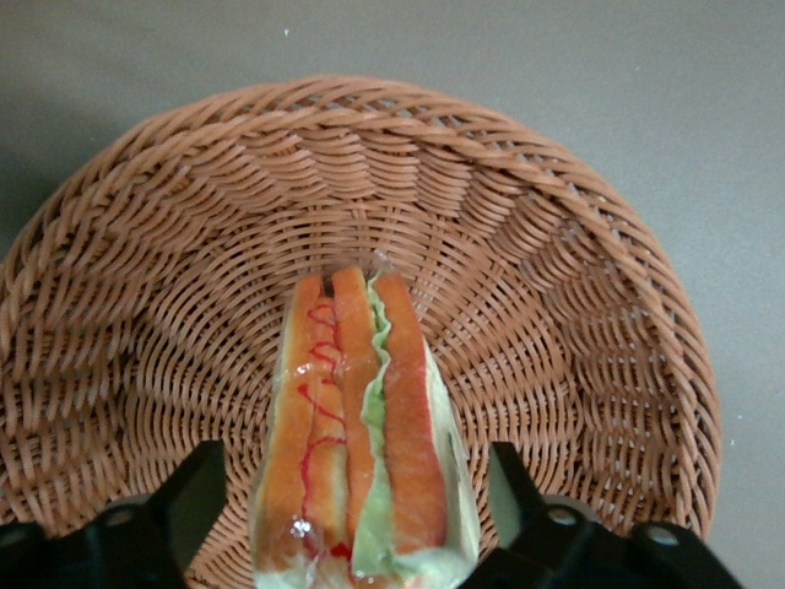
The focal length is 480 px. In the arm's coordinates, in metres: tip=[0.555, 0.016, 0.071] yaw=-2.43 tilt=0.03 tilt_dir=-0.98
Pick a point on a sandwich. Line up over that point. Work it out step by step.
Sandwich: at (356, 417)
Going straight down, the gripper lands at: (360, 453)
Error right in the image ≈ 0.001 m
Error up in the image ≈ 0.024 m
Image right, in the arm's axes = (cos(yaw), sin(yaw)) = (cos(-2.43), sin(-2.43)) = (-0.757, -0.653)
Image up, in the arm's axes = (-sin(yaw), cos(yaw)) = (0.653, -0.757)
Move = error right × image right + error up × image up = 0.001 × (-0.757, -0.653) + 0.024 × (0.653, -0.757) = (0.015, -0.019) m
Target = tip + move = (0.555, 0.016) + (0.015, -0.019) = (0.570, -0.003) m
Length of the move = √(0.015² + (-0.019)²) = 0.024 m
Lined up already (within 0.02 m)? 0.024 ≥ 0.02, so no
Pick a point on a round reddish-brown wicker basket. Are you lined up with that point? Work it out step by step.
Round reddish-brown wicker basket: at (552, 307)
Going straight down, the gripper lands at: (360, 453)
Error right in the image ≈ 0.081 m
Error up in the image ≈ 0.042 m
Image right, in the arm's axes = (cos(yaw), sin(yaw)) = (cos(-2.43), sin(-2.43)) = (-0.757, -0.653)
Image up, in the arm's axes = (-sin(yaw), cos(yaw)) = (0.653, -0.757)
Move = error right × image right + error up × image up = 0.081 × (-0.757, -0.653) + 0.042 × (0.653, -0.757) = (-0.034, -0.085) m
Target = tip + move = (0.555, 0.016) + (-0.034, -0.085) = (0.521, -0.069) m
Length of the move = √((-0.034)² + (-0.085)²) = 0.092 m
Lined up (within 0.02 m)? 0.092 ≥ 0.02, so no
